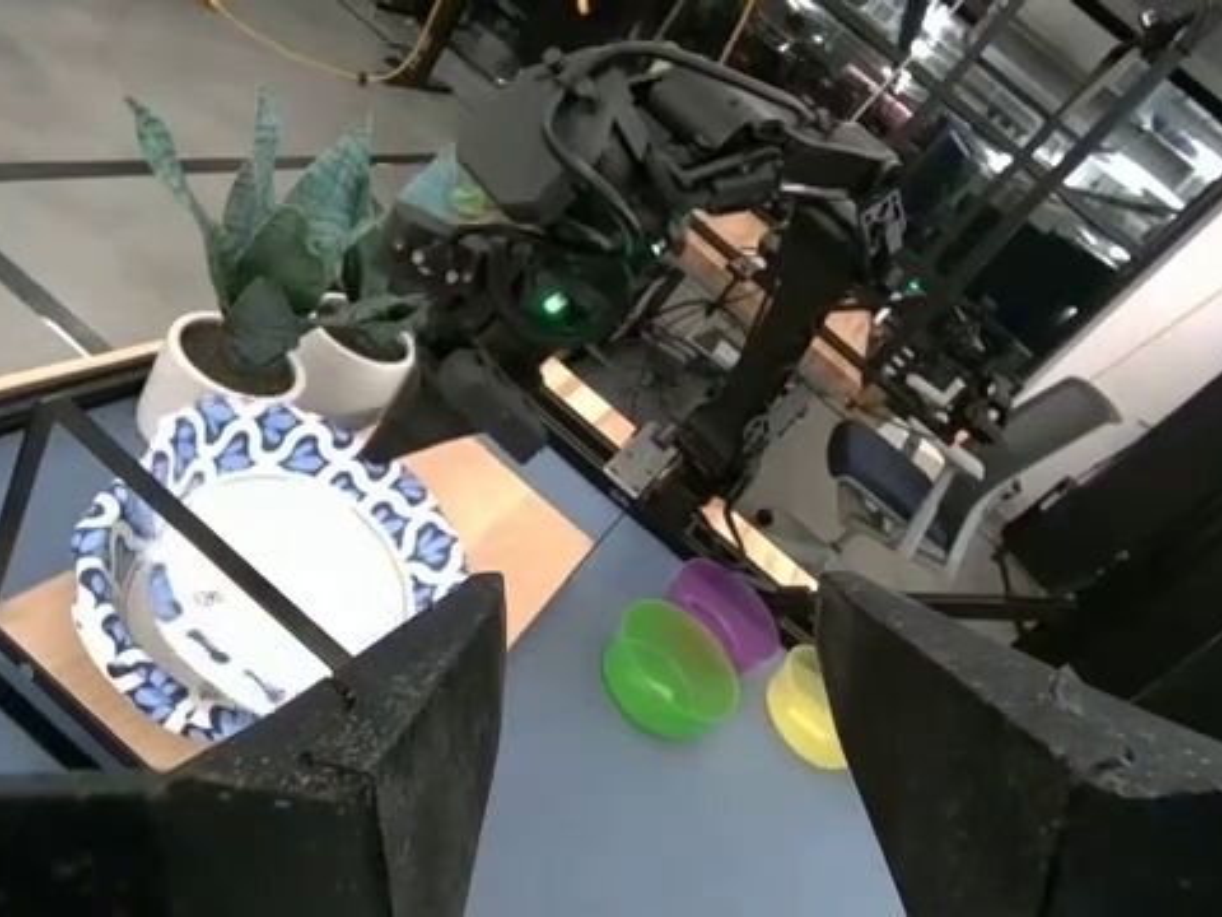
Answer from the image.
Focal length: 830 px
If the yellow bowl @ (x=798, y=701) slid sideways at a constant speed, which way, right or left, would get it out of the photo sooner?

right

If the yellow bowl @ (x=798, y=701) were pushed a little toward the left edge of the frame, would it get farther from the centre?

no

